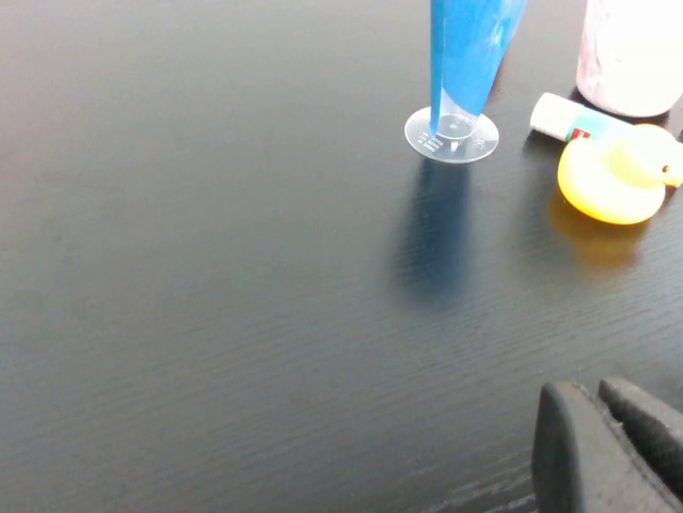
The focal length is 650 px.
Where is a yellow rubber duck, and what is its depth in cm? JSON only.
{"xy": [615, 181], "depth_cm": 30.0}
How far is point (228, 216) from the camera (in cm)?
30.9
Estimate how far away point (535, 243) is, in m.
0.30
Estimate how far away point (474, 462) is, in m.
0.22
